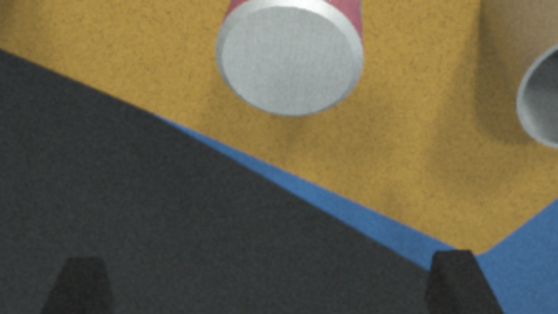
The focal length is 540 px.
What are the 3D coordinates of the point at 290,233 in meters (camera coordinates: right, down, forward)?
(0.037, 0.245, 1.694)

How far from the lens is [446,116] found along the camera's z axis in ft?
1.288

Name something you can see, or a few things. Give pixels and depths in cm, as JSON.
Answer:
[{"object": "can", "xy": [295, 19], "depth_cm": 21.6}]

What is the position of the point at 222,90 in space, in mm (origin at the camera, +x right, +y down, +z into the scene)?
(-42, -51, 399)

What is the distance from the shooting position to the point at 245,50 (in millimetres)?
229

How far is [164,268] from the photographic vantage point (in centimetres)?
192.3

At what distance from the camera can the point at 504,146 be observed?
405 mm

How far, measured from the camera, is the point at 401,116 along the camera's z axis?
39.8 centimetres

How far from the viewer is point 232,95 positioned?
40.2 centimetres

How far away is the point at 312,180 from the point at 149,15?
195 millimetres

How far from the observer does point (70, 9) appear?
0.359 meters

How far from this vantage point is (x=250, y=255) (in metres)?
1.800
